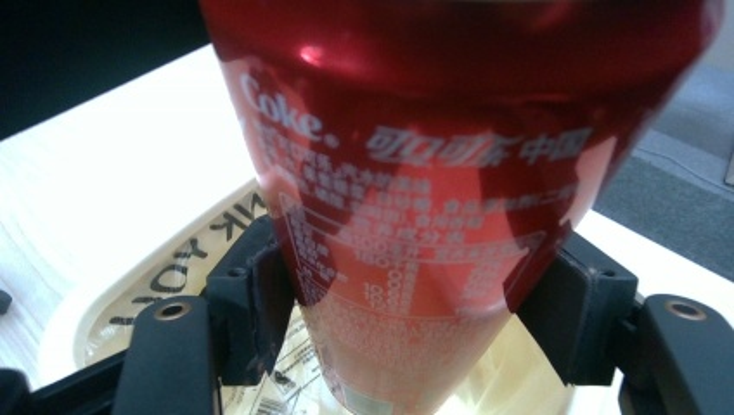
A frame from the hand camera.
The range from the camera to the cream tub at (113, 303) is 5.3 inches.
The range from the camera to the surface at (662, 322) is 2.4 inches.
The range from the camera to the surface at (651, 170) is 50.9 inches.
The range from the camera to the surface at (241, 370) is 2.8 inches.
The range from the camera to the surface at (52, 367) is 4.5 inches.
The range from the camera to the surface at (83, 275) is 11.5 inches.
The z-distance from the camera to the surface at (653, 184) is 49.4 inches.
